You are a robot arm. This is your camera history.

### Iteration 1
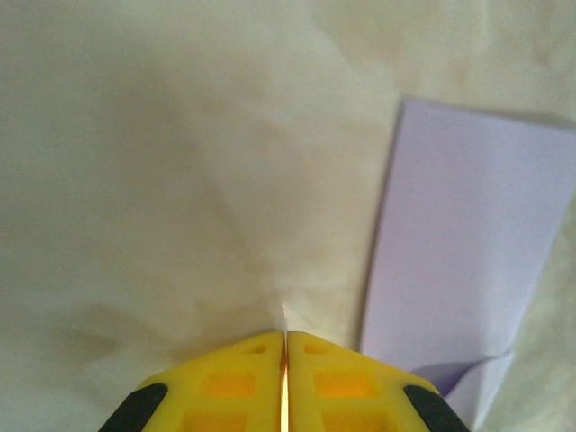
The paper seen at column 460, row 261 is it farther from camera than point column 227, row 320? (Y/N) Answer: Y

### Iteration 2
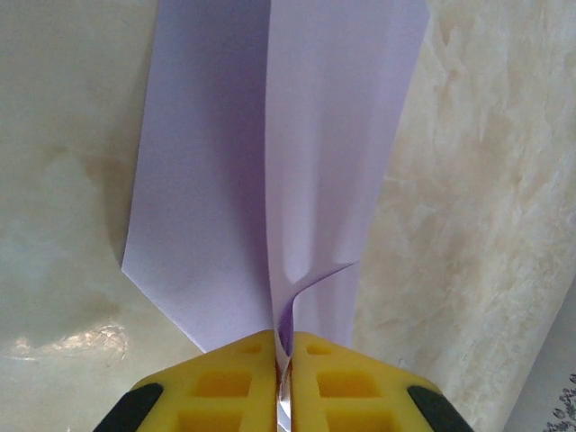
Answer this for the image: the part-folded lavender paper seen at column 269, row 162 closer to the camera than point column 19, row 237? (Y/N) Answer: N
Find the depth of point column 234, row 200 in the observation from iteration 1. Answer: 0.074 m

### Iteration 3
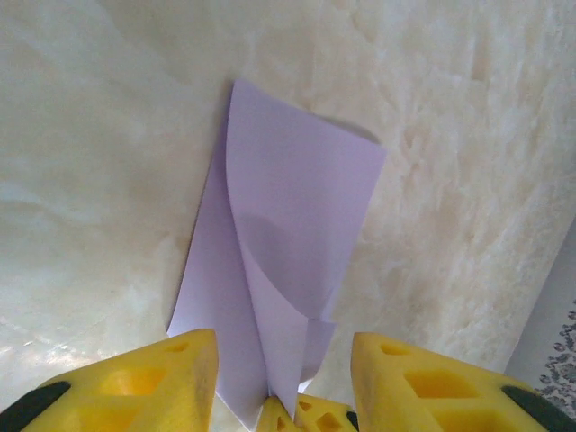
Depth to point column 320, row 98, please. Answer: 0.155 m
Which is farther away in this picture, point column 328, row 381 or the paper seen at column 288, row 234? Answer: point column 328, row 381
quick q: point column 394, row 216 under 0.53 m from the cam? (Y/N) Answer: Y
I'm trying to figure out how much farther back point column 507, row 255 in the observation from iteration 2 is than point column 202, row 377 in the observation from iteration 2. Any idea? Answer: 0.219 m
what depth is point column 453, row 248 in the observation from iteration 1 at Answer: 0.118 m
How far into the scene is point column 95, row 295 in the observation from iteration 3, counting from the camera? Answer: 0.117 m
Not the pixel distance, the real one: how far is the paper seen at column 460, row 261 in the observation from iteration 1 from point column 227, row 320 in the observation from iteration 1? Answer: 0.085 m
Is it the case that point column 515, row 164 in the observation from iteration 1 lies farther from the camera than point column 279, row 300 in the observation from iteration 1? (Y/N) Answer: Y
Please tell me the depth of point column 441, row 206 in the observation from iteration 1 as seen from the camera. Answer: 0.107 m
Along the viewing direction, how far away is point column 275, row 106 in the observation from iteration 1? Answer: 0.072 m
